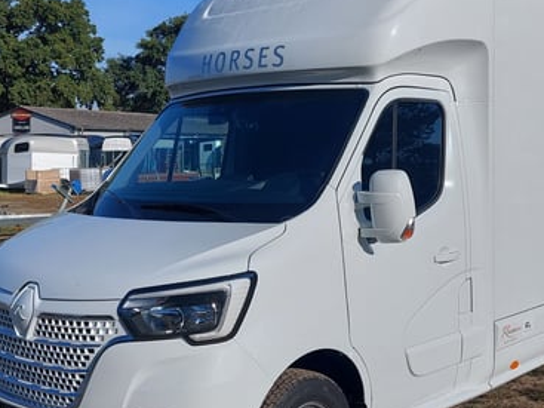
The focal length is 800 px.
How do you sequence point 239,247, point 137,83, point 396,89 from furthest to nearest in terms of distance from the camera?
1. point 137,83
2. point 396,89
3. point 239,247

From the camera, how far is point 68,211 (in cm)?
543

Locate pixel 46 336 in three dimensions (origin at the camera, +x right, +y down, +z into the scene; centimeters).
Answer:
(-114, 67, 409)

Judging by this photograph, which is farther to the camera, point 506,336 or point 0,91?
point 0,91

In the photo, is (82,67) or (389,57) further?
(82,67)

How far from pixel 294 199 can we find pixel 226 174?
0.64m

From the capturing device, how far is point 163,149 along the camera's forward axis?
5390 millimetres

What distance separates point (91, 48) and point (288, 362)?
60855 mm

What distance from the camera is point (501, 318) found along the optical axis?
5517 mm

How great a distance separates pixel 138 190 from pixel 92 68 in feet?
192

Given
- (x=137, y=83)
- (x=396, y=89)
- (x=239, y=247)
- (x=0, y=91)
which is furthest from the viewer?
(x=137, y=83)

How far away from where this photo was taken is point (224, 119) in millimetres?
5223

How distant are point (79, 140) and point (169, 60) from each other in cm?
3509

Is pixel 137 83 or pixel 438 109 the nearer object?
pixel 438 109

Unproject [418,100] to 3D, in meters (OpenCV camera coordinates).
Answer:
(0.92, -0.65, 4.93)

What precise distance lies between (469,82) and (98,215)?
2589 millimetres

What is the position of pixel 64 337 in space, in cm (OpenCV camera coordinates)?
(-103, 67, 403)

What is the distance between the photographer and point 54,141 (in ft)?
125

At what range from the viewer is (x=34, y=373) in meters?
4.17

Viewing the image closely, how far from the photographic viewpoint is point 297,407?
4146 millimetres

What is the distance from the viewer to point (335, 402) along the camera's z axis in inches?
171

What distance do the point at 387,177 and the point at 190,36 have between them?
7.21ft

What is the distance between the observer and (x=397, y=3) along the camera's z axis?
4.70 m
